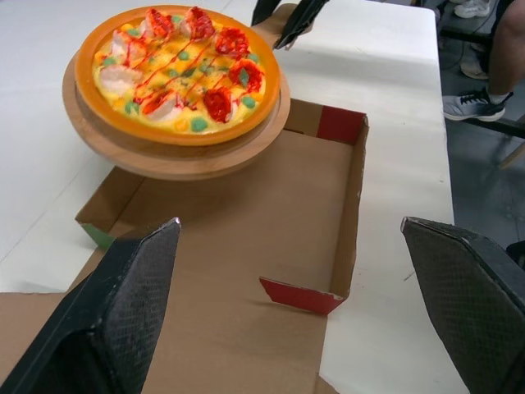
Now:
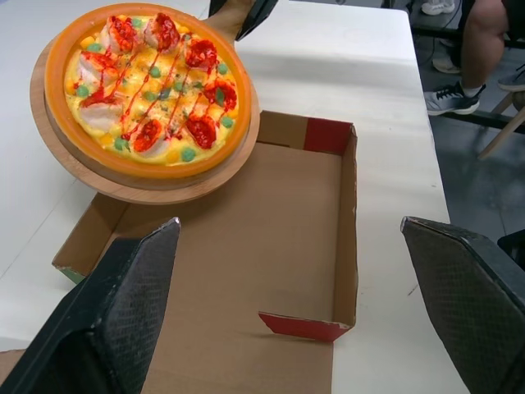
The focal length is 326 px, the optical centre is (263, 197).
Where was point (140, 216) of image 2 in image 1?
[157, 186]
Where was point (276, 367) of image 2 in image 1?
[272, 332]
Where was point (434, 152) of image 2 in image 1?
[445, 149]
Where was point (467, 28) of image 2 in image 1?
[499, 32]
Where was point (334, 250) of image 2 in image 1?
[337, 232]
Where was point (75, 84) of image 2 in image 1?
[104, 56]
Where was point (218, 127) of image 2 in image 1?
[237, 104]
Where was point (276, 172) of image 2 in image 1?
[288, 156]
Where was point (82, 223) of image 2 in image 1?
[104, 186]
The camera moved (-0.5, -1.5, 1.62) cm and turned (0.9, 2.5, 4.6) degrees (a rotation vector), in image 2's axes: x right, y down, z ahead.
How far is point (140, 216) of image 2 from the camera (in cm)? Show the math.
Same point in image 1: (157, 186)
Lens distortion: small
Without the rotation = (157, 186) rotated by (-0.9, -2.5, -4.6) degrees = (141, 200)
Parallax in y = 200 − 216 = -16 px
Pixels from centre = 200 − 197 = 3 px
Depth = (focal length × move down − pixels from centre × move ahead) ÷ parallax = (326 × (-1.5) − 3 × 1.62) ÷ (-16) = (-489 − 4.86) ÷ (-16) = -493.86 ÷ (-16) = 30.9 cm
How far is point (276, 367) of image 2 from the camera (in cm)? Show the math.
Same point in image 1: (272, 332)
Lens distortion: small
Without the rotation = (272, 332) rotated by (-0.9, -2.5, -4.6) degrees = (269, 337)
Parallax in y = 337 − 367 = -30 px
Pixels from centre = 337 − 197 = 140 px
Depth = (focal length × move down − pixels from centre × move ahead) ÷ parallax = (326 × (-1.5) − 140 × 1.62) ÷ (-30) = (-489 − 226.8) ÷ (-30) = -715.8 ÷ (-30) = 23.9 cm
